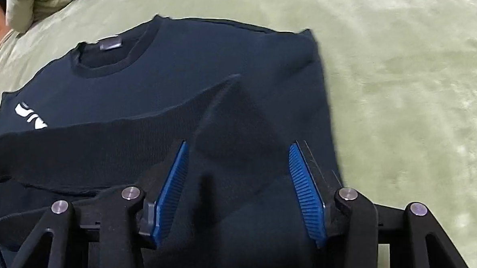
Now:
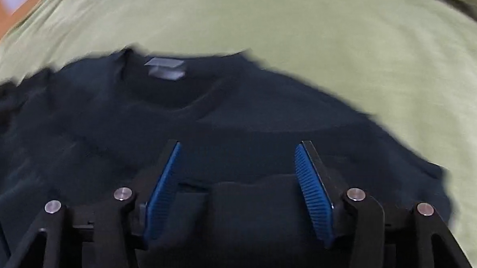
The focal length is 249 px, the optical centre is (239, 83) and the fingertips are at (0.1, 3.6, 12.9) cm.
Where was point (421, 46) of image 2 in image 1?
out of view
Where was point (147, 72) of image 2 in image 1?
[96, 51]
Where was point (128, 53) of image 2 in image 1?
[82, 45]
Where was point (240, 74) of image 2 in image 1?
[156, 25]
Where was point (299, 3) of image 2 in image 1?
out of view
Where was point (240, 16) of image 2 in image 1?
[157, 1]
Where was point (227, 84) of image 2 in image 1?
[149, 34]
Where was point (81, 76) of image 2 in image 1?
[49, 73]
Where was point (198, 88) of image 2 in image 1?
[131, 45]
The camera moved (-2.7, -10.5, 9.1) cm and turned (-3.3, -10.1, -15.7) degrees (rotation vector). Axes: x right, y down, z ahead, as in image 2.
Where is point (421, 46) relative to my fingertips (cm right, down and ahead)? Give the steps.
Same point in image 1: out of view, so can't triangulate
Depth ≈ 24.6 cm
Right of the camera ≈ 22.6 cm
Down from the camera ≈ -4.6 cm
From the fingertips = (right, down, depth) − fingertips = (22.6, -4.6, 24.6) − (0.1, 3.6, 12.9) = (22.5, -8.2, 11.7) cm
Would the fingertips close on that exact spot? no
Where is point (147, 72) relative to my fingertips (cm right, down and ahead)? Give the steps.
Same point in image 1: (96, 51)
Lens distortion: too large to triangulate
Depth ≈ 27.1 cm
Right of the camera ≈ -10.6 cm
Down from the camera ≈ -1.3 cm
From the fingertips = (right, down, depth) − fingertips = (-10.6, -1.3, 27.1) − (0.1, 3.6, 12.9) = (-10.7, -4.9, 14.2) cm
Would the fingertips close on that exact spot? no
